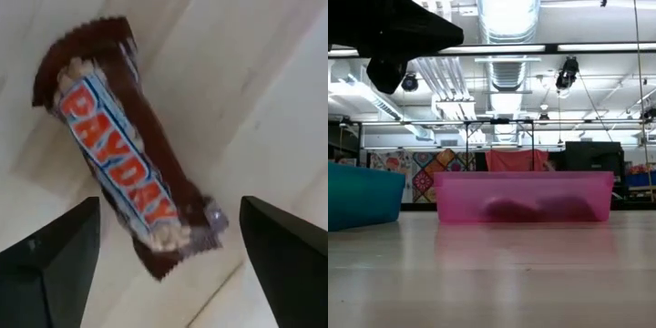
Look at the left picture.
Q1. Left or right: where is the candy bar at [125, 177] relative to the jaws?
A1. Left, that's it.

